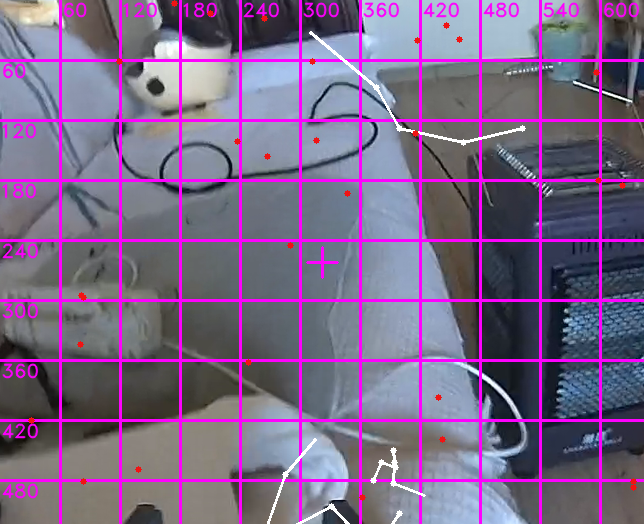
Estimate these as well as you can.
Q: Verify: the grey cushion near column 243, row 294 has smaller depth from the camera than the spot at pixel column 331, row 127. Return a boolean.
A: True
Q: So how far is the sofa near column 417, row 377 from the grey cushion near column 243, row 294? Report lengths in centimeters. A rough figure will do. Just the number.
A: 15
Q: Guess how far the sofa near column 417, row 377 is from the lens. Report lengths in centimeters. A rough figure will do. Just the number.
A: 48
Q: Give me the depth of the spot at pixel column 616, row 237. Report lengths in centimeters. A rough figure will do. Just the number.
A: 67
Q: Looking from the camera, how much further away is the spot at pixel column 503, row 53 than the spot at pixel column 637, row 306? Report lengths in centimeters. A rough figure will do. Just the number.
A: 241
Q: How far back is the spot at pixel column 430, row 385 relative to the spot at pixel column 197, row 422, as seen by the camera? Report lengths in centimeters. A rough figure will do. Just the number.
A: 16
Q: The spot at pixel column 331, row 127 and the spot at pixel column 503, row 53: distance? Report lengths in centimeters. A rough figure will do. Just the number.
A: 237
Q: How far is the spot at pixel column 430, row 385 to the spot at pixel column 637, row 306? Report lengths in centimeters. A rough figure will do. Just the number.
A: 39
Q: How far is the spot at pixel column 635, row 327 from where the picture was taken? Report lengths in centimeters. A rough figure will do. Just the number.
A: 72
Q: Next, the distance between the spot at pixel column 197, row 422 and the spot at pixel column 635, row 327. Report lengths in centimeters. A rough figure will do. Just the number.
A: 62
